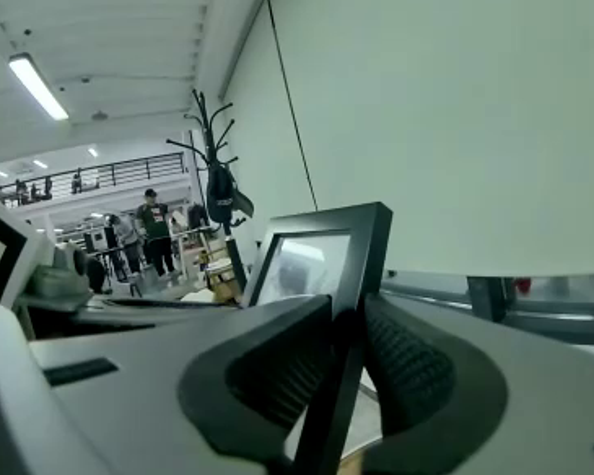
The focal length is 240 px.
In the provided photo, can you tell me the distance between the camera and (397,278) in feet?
4.986

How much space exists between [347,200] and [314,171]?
0.286 metres

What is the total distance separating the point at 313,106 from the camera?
1.128 meters

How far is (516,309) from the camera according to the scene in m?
0.713

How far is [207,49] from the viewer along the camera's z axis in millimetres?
1861

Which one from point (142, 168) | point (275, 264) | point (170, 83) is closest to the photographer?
point (275, 264)

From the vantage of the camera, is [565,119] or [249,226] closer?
[565,119]

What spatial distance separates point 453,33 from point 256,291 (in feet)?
2.580

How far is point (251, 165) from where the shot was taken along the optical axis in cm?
221.1

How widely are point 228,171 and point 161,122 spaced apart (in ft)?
9.910

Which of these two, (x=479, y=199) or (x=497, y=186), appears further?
(x=479, y=199)

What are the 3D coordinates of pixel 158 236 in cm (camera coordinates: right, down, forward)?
(-236.9, 5.9, 419.6)

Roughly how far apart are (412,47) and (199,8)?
2.131m

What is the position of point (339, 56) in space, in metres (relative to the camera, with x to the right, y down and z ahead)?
(0.150, -0.759, 0.850)

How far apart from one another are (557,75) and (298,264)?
68.3cm

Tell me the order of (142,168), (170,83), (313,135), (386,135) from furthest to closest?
(142,168) > (170,83) > (313,135) > (386,135)

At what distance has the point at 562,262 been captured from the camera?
42.4 centimetres

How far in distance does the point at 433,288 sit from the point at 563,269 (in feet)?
2.589

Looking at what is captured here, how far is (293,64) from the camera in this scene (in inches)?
45.75

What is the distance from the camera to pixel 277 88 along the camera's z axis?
140.6cm

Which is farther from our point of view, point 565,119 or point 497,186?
point 497,186

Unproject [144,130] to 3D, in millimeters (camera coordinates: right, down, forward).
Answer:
(-2302, -1413, 3242)

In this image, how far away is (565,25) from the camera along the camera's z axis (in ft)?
0.660
